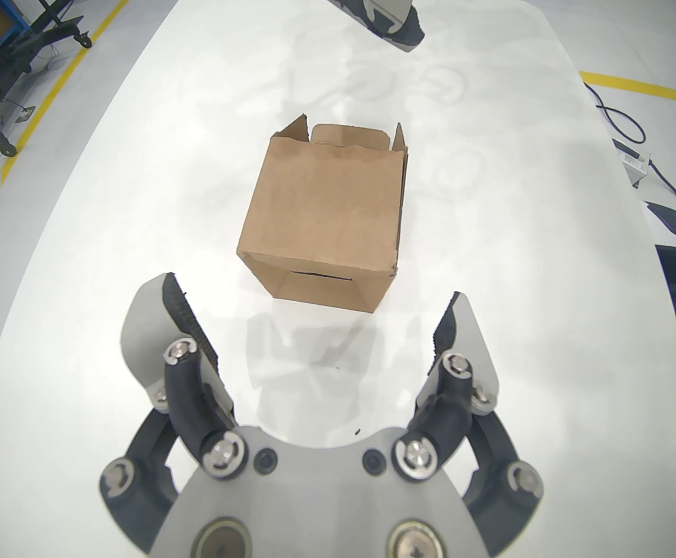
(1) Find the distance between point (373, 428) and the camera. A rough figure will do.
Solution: 17 centimetres.
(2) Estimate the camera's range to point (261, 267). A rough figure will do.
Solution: Roughly 15 centimetres.
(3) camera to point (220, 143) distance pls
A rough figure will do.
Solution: Maybe 26 centimetres.
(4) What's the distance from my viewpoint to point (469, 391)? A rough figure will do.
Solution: Maybe 8 centimetres.
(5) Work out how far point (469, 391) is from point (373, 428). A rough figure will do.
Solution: That's roughly 11 centimetres.
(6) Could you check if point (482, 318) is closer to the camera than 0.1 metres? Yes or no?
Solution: No.
